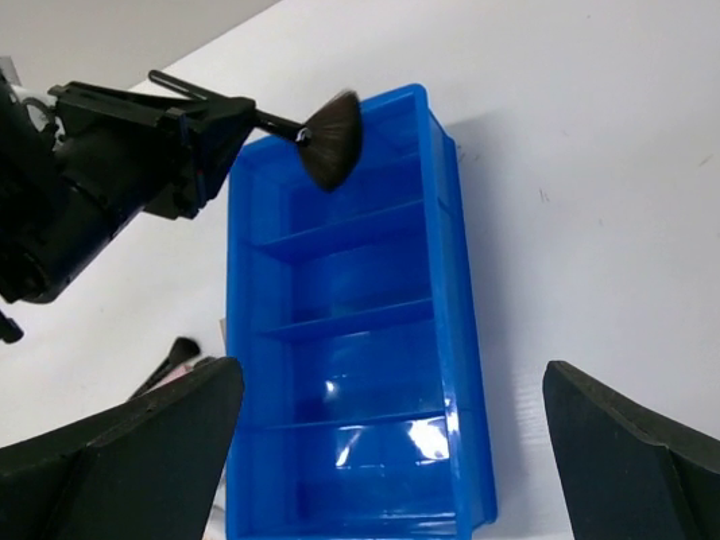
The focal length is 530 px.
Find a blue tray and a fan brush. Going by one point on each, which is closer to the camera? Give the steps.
Blue tray: at (362, 455), depth: about 45.6 cm
Fan brush: at (328, 142), depth: about 38.9 cm
Depths: 38.9 < 45.6
Closer: fan brush
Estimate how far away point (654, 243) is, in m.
0.399
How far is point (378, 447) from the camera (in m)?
0.452
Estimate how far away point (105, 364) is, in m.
0.619
